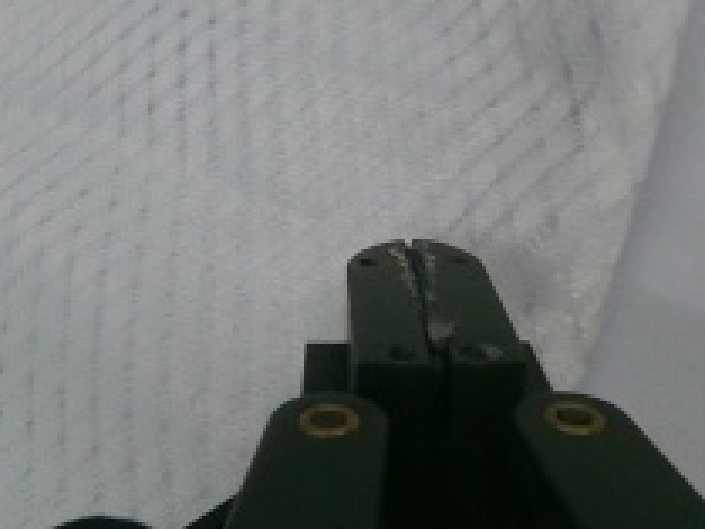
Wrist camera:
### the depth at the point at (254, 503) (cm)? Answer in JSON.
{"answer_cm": 6.0}

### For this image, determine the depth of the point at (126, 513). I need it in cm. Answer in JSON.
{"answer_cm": 11.4}

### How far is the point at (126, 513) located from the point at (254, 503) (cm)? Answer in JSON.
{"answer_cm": 6.4}

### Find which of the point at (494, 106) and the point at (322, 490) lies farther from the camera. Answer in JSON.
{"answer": "point at (494, 106)"}

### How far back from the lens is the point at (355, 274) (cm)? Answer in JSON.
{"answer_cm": 9.3}

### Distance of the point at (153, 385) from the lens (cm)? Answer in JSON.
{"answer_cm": 12.1}

